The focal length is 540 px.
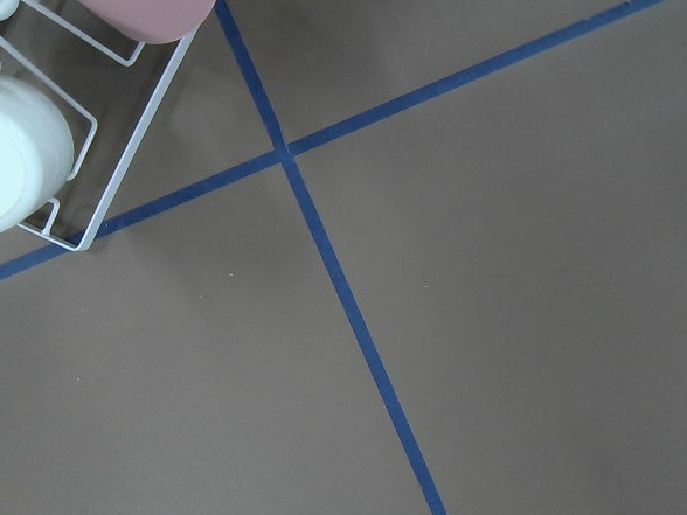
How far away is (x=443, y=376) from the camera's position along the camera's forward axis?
1.282 feet

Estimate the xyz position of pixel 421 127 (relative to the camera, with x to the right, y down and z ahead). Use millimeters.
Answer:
(55, -92, 386)

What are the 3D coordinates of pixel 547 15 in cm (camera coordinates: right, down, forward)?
(14.5, -17.3, 38.8)

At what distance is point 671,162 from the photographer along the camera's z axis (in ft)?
1.29

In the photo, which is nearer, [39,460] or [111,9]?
[111,9]

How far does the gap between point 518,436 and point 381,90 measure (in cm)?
26.7

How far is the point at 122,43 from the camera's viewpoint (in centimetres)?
37.3

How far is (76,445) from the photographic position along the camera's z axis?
0.38 metres

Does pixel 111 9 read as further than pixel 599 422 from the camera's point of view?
No

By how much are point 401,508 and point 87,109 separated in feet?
1.18

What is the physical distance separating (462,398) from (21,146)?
12.34 inches

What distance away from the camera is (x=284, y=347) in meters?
0.39

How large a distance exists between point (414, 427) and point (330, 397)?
0.06 metres

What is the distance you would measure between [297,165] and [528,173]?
165 millimetres

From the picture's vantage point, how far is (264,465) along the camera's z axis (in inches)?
15.21

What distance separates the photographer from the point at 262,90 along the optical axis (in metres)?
0.38

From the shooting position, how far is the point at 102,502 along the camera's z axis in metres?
0.38

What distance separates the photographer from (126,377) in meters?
0.38

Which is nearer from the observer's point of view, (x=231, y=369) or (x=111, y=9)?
(x=111, y=9)

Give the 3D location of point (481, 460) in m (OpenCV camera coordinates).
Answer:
(0.100, 0.146, 0.393)

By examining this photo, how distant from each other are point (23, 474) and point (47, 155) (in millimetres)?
258
